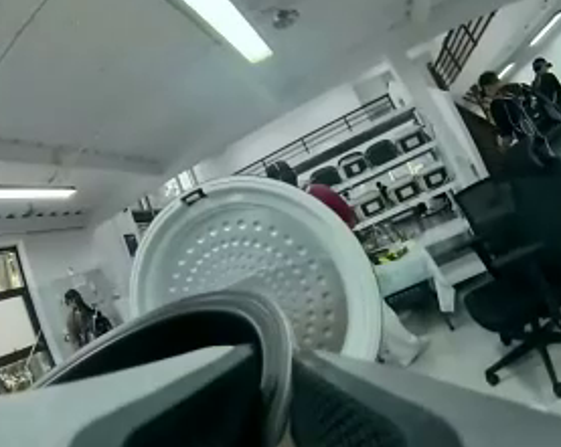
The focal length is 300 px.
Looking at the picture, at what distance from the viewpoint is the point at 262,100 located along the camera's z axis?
3.52 meters

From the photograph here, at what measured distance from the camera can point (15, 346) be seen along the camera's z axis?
311.6cm

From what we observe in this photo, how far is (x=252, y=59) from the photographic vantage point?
7.142 feet

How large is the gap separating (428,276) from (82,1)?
117.85 inches

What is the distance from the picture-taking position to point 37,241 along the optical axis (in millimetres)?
3731

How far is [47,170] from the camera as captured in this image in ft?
8.80

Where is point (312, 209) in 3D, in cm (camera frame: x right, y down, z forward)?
(2.9, -1.3, 27.8)

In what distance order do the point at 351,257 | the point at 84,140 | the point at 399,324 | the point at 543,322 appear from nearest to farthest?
the point at 351,257
the point at 543,322
the point at 399,324
the point at 84,140

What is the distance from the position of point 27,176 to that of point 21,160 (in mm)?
488

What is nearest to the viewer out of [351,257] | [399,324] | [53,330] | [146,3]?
[351,257]

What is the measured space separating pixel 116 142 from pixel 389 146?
2.96m

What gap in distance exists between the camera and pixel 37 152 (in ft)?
7.93

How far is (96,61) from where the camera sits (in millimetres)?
1853

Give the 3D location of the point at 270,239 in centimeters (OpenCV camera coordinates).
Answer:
(-1.0, 1.6, 30.2)

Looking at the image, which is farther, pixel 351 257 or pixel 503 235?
pixel 503 235

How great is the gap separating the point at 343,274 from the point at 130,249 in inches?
202.50

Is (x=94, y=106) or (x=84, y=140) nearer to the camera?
(x=94, y=106)

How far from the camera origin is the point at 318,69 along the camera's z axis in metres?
3.40

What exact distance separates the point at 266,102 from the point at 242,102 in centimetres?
33.3

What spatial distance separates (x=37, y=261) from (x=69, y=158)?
1949 mm

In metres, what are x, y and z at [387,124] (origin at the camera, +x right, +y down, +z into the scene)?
(1.122, -1.026, 2.993)

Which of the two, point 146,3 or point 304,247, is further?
point 146,3

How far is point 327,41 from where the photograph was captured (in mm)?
2893
